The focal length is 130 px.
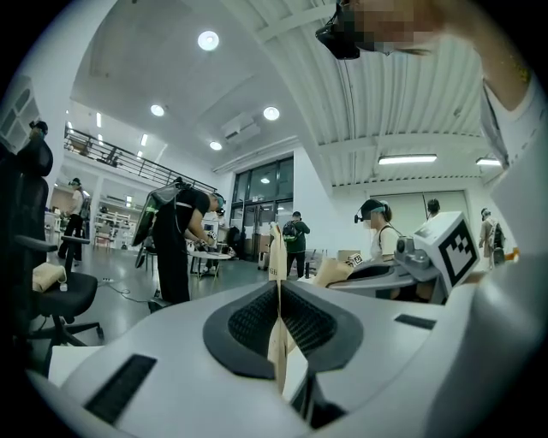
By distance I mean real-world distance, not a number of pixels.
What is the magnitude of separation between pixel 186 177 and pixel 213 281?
191.09 inches

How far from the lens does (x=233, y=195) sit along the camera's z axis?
6.12 m

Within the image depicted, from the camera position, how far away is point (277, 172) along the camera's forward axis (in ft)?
17.49

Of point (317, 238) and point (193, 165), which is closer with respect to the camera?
point (317, 238)

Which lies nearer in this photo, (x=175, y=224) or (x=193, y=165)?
(x=175, y=224)

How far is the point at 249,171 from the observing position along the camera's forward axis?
19.617 ft

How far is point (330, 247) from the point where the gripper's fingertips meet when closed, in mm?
4032

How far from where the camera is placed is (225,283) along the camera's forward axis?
268.3 centimetres

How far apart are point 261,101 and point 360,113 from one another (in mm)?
3104

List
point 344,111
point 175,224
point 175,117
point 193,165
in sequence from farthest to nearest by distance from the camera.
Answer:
1. point 193,165
2. point 175,117
3. point 344,111
4. point 175,224

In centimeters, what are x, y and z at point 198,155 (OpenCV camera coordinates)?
(-374.9, -305.8, 537.4)

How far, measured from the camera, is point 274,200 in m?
5.05

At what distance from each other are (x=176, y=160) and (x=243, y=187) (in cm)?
334.6

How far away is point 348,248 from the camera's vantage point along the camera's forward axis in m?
3.49

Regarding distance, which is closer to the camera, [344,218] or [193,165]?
[344,218]

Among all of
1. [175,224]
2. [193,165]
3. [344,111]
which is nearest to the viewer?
[175,224]

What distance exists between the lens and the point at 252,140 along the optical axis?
475.9cm

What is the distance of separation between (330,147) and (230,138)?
4.14 m

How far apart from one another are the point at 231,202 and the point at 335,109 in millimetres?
5532

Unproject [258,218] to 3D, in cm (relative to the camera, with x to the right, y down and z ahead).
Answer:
(-71.0, 2.3, 526.1)

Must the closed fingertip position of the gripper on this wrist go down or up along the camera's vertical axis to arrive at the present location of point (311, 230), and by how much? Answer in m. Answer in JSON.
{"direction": "down", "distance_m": 0.350}

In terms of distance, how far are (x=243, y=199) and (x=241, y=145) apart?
242.1cm

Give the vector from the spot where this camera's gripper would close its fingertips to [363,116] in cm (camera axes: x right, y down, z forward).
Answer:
(131.1, -157.7, 130.4)

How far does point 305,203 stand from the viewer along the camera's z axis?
170.19 inches

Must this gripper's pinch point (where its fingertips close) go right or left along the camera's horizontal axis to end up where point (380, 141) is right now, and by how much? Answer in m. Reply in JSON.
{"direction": "right", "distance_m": 1.746}

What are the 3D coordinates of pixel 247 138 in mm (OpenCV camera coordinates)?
(-1084, -3153, 4558)

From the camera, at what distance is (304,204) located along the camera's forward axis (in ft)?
14.19
